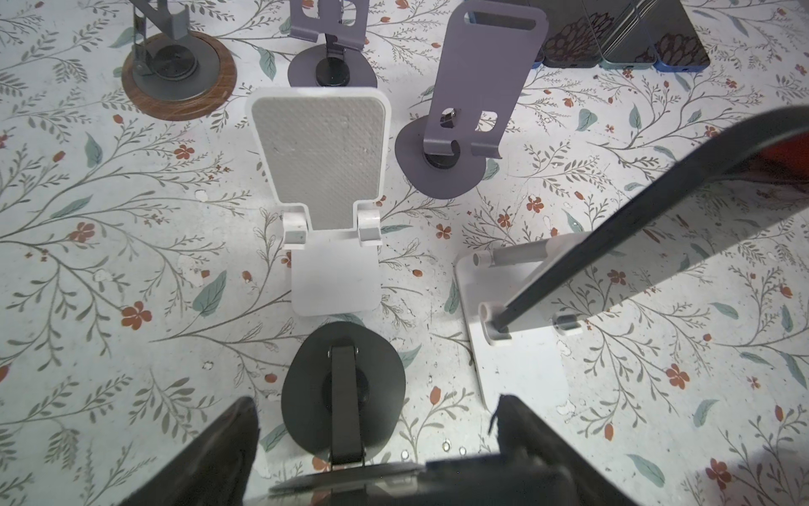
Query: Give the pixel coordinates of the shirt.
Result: No shirt in view, so I can't say.
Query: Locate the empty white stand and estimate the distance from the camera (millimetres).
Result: (319, 161), 149 mm
